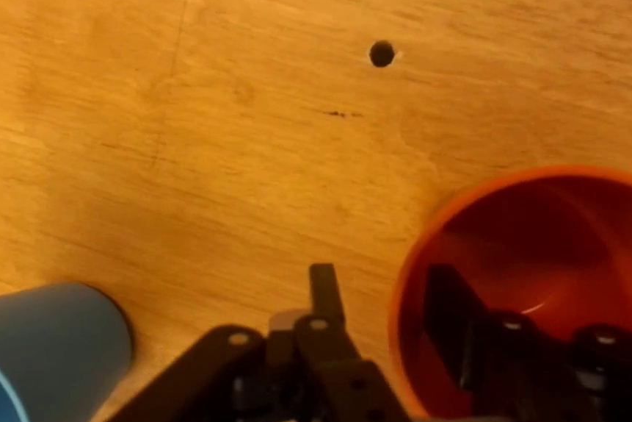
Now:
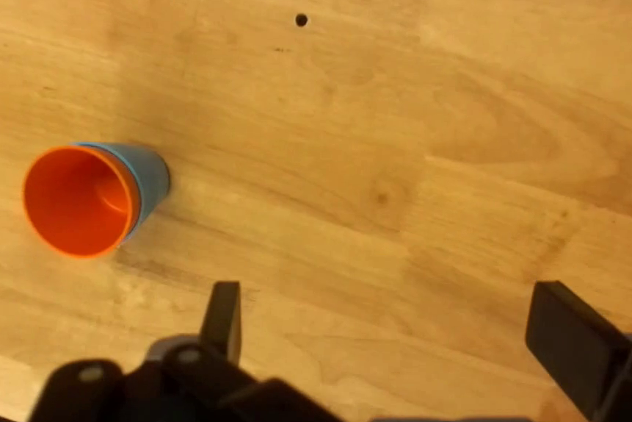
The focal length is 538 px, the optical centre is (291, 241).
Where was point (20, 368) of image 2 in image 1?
out of view
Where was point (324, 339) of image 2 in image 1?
out of view
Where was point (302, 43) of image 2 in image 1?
[383, 100]
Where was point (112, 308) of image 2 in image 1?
out of view
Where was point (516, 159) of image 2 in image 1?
out of view
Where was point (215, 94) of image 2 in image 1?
[214, 198]
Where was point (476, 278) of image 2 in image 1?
out of view
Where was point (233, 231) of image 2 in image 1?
out of view
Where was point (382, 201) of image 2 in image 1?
hidden
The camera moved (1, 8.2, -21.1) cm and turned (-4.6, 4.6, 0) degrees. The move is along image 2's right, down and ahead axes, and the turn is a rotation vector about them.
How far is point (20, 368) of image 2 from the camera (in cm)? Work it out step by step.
Match in image 1: out of view, so can't triangulate
Depth by eye ~ 53.4 cm
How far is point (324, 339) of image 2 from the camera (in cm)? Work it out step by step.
Match in image 1: out of view, so can't triangulate
Depth by eye ~ 47.8 cm
